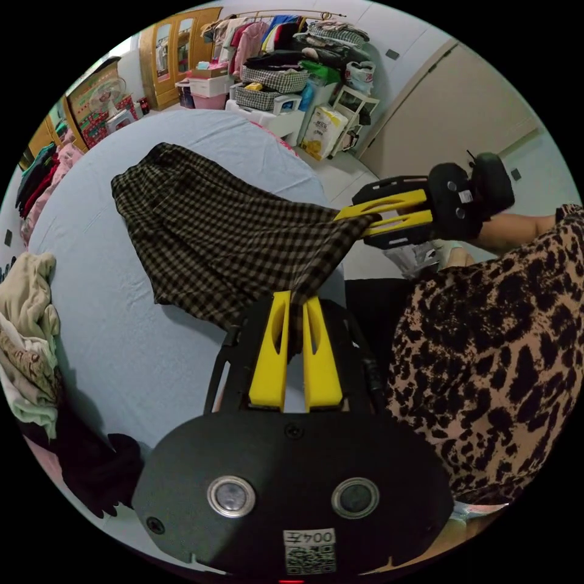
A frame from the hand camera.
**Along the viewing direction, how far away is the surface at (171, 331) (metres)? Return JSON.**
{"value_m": 0.30}

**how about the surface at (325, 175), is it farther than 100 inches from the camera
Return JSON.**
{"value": false}

